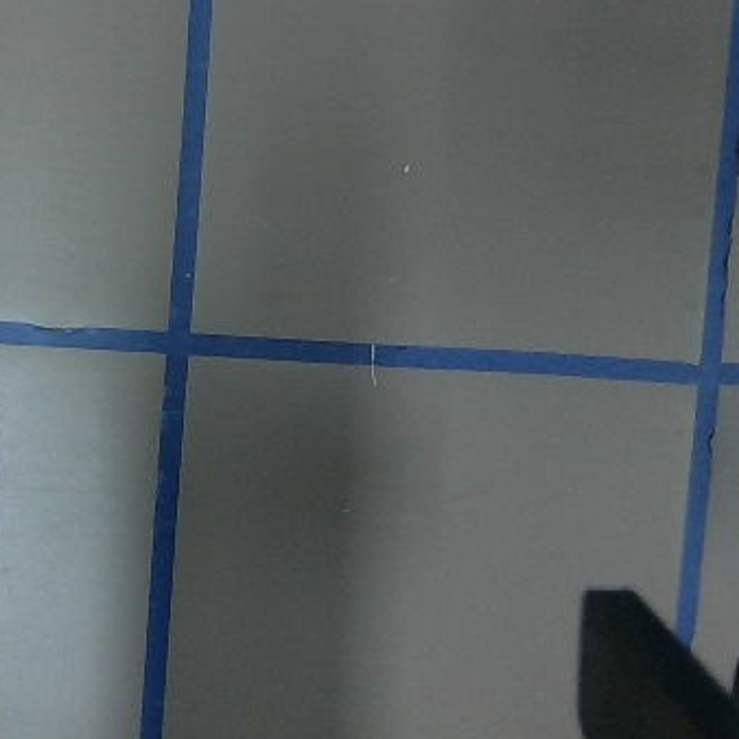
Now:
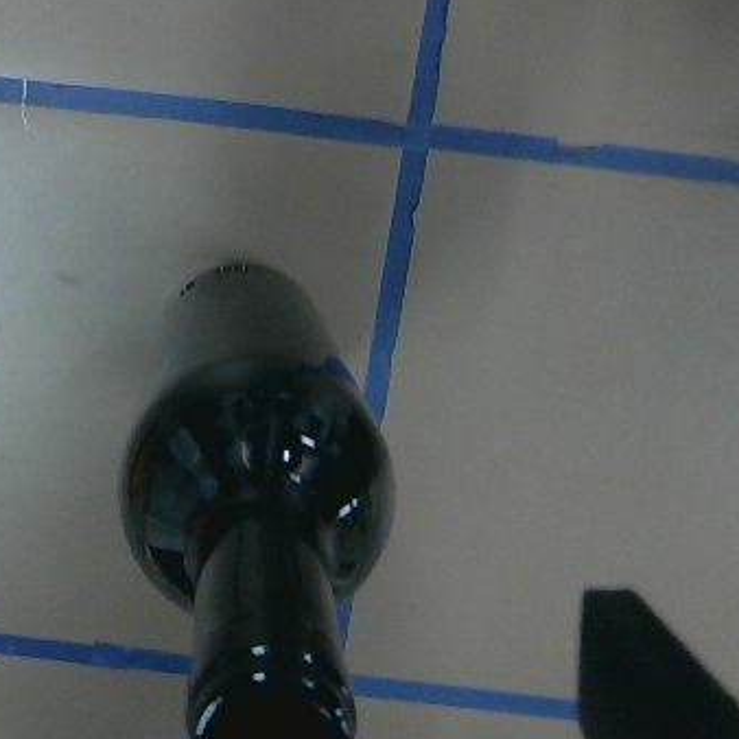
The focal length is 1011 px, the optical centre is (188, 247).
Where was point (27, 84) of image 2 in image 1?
[375, 348]
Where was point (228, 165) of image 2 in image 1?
[550, 408]
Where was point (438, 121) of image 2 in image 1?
[725, 360]
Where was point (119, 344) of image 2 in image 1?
[461, 575]
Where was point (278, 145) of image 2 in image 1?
[593, 388]
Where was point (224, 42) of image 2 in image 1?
[542, 303]
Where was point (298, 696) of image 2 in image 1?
out of view
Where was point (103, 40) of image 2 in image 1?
[440, 307]
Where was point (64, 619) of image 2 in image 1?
out of view
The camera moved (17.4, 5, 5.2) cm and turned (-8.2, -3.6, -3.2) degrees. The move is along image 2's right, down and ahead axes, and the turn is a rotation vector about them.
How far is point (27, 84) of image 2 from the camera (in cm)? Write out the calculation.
Same point in image 1: (375, 348)
Lens distortion: small
With the camera's turn undone = (375, 348) rotated by (8.2, 3.6, 3.2) degrees = (439, 216)
Parallax in x = 439 - 27 = 412 px
Pixels from centre = 439 - 188 = 251 px
Depth = (focal length * move right - pixels from centre * move ahead) / parallax = (1011 * 17.4 - 251 * 5.2) / 412 = (17591.4 - 1305.2) / 412 = 16286.2 / 412 = 39.5 cm
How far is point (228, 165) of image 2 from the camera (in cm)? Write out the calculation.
Same point in image 1: (550, 408)
Lens distortion: small
With the camera's turn undone = (550, 408) rotated by (8.2, 3.6, 3.2) degrees = (612, 286)
Parallax in x = 612 - 228 = 384 px
Pixels from centre = 612 - 188 = 424 px
Depth = (focal length * move right - pixels from centre * move ahead) / parallax = (1011 * 17.4 - 424 * 5.2) / 384 = (17591.4 - 2204.8) / 384 = 15386.6 / 384 = 40.1 cm
